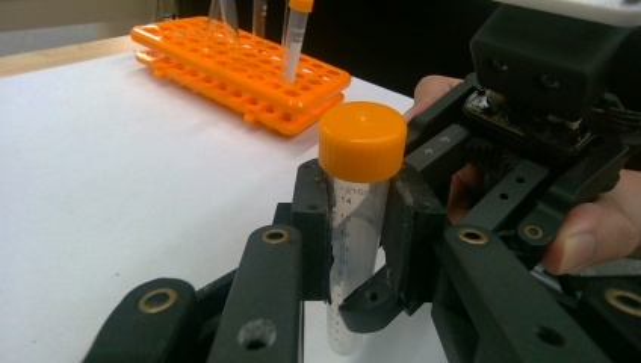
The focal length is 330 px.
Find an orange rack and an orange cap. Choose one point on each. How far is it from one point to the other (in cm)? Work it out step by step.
Orange rack: at (230, 71), depth ≈ 33.9 cm
Orange cap: at (363, 127), depth ≈ 8.4 cm
Gap in the image plane ≈ 14.4 cm
Depth gap = 33.9 − 8.4 = 25.5 cm
Straight-line distance = √(gap in the image plane² + depth gap²) = √(14.4² + 25.5²) = 29.3 cm
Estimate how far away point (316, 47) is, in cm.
117.7
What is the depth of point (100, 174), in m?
0.260
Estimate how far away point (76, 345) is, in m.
0.166
